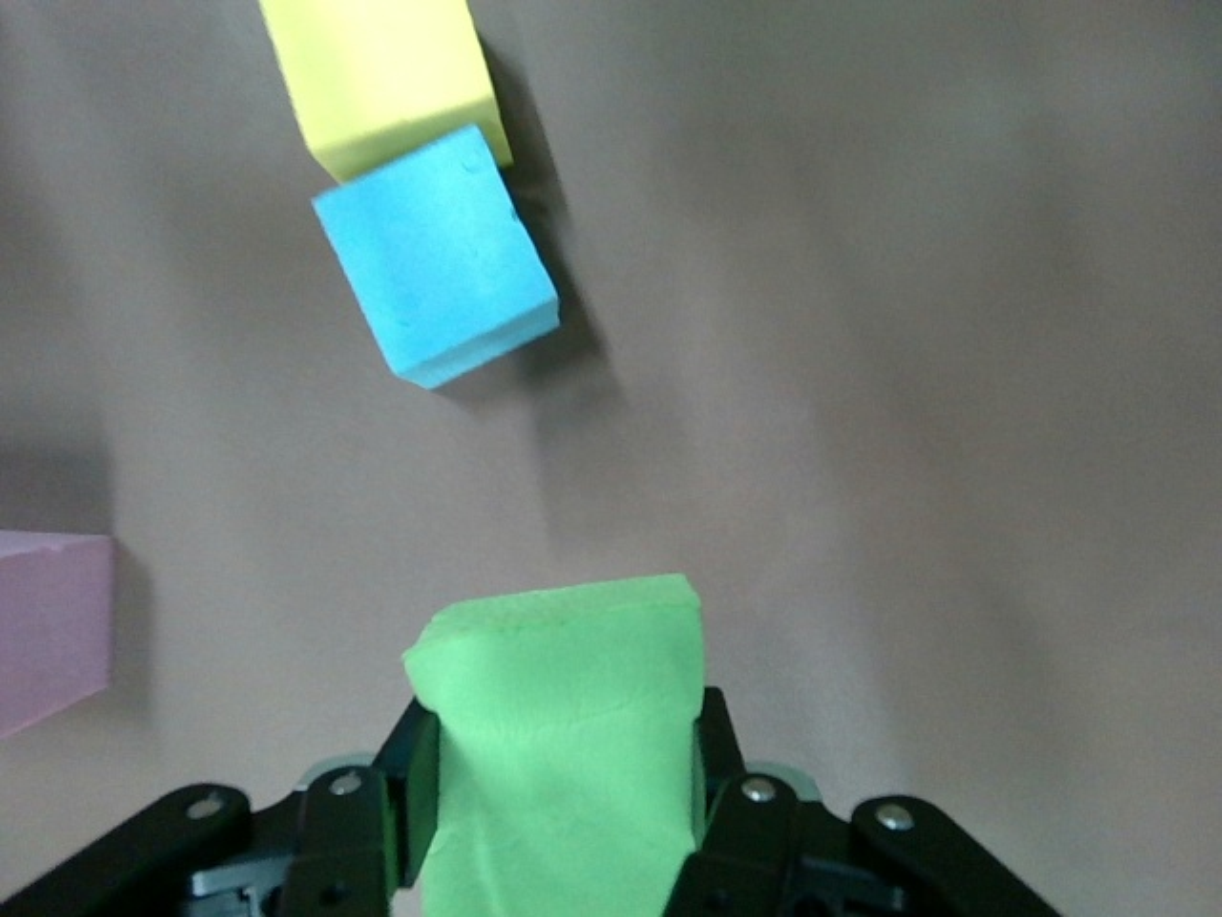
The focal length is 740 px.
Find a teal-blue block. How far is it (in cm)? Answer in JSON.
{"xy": [451, 285], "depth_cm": 23.6}
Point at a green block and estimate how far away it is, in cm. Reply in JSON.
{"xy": [566, 692], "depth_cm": 13.7}
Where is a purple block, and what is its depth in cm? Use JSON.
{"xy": [58, 577], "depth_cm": 26.1}
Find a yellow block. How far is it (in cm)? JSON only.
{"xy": [384, 75], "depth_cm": 23.4}
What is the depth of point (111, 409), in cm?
28.8
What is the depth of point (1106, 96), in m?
0.304
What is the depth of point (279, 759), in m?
0.296
